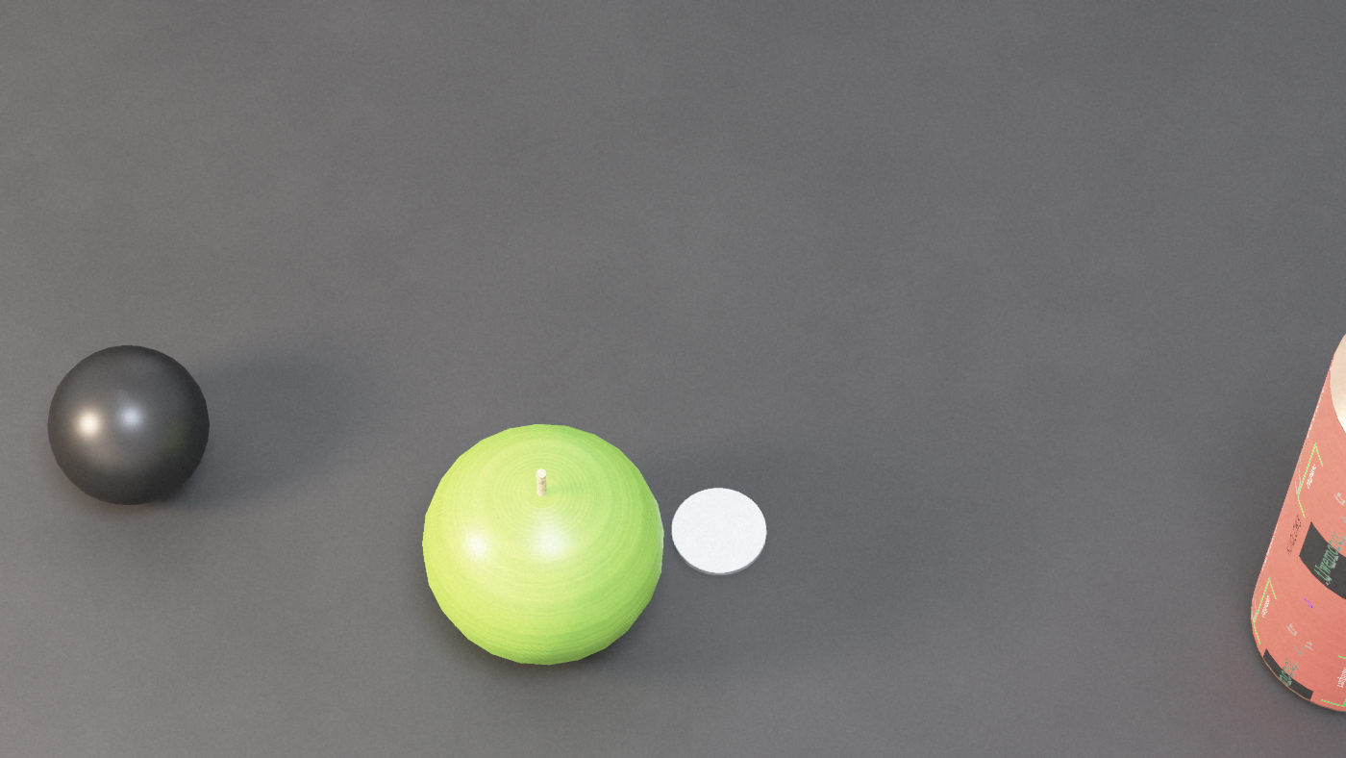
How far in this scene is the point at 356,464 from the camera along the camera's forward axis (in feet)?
3.341

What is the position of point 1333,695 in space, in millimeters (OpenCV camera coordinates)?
(172, 83, 975)

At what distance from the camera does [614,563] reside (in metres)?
0.950

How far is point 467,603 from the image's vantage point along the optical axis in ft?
3.129

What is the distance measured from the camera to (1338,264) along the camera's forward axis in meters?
1.054

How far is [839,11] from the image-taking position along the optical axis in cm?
109.5

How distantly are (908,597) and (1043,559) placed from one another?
0.127 ft

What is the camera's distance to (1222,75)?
3.561ft

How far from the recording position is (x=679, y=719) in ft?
3.223

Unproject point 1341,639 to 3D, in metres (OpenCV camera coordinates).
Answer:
(0.170, 0.066, 0.948)

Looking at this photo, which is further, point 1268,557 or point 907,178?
point 907,178

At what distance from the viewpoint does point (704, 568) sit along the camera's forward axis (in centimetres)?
100.2

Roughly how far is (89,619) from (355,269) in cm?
12.8

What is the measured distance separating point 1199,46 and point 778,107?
4.93 inches

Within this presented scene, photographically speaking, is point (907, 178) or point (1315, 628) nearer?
point (1315, 628)

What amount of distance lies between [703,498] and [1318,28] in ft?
0.788

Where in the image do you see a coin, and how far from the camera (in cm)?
[718,531], 100.7 cm
